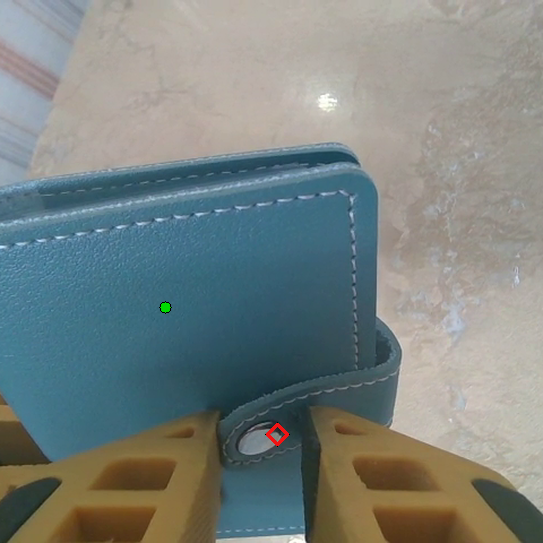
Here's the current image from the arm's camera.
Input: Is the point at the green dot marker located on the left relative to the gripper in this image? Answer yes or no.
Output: Yes
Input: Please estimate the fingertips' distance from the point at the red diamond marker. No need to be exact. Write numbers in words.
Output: Four millimetres
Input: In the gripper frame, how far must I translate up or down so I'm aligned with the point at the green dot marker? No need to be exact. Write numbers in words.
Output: Thirty-five millimetres up
